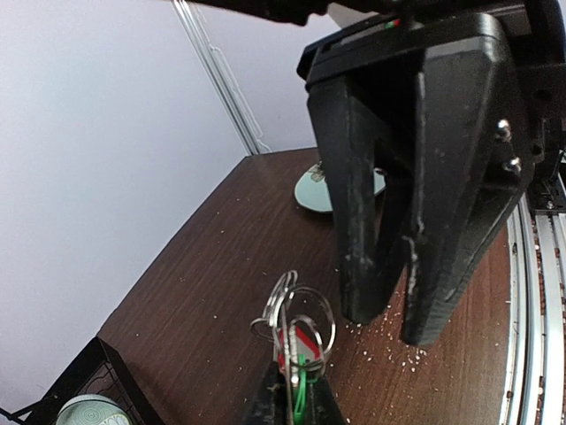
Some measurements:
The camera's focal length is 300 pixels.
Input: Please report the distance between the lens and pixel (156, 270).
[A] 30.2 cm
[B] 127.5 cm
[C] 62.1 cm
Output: C
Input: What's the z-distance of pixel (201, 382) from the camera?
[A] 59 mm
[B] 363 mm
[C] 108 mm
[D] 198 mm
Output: B
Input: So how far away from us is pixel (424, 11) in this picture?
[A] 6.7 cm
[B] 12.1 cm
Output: A
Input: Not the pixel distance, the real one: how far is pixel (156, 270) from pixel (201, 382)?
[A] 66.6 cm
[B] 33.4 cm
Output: B
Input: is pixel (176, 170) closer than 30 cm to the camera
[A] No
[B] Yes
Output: A
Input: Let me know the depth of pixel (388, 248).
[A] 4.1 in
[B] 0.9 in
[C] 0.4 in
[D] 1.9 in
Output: A
